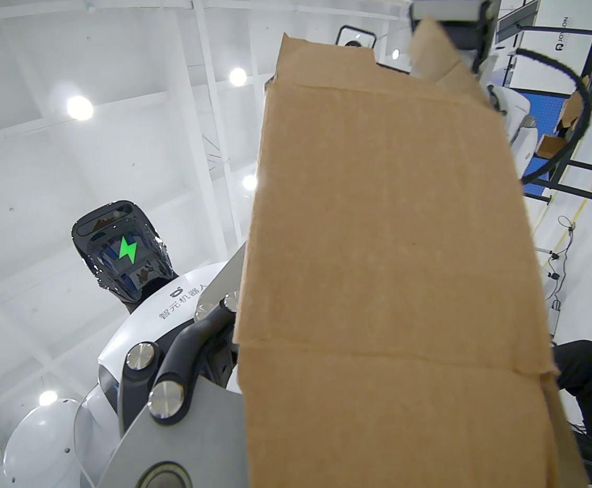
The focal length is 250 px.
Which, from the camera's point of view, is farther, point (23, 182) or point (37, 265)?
point (37, 265)

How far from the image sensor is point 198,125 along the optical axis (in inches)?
106.60

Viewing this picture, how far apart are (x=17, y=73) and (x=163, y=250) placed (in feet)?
9.435

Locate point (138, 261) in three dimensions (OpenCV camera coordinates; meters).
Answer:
(-0.312, 0.036, 0.467)

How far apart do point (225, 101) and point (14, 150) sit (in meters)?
2.165

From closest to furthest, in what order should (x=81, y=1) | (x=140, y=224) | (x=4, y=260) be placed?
(x=140, y=224) < (x=81, y=1) < (x=4, y=260)

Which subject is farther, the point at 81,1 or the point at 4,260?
the point at 4,260

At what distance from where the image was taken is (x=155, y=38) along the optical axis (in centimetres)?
228.6

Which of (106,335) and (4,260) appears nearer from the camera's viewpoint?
(4,260)

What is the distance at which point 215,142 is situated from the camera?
9.772 feet

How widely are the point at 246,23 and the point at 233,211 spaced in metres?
2.325

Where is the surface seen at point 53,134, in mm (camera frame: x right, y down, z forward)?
(-2313, -1033, 2040)

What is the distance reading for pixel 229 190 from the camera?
326.3 centimetres

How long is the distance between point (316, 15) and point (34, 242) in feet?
14.616

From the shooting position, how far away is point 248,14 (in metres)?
2.671

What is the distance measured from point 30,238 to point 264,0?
3730 millimetres

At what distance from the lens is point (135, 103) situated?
240.0 centimetres

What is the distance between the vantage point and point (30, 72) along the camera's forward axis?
1.765m

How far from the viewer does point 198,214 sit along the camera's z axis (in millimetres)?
3234

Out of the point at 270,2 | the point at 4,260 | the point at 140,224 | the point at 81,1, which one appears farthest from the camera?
the point at 270,2

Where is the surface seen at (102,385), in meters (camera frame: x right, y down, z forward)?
(-0.268, 0.197, 0.324)

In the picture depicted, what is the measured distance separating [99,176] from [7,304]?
1.620 metres

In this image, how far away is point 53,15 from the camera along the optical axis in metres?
1.708
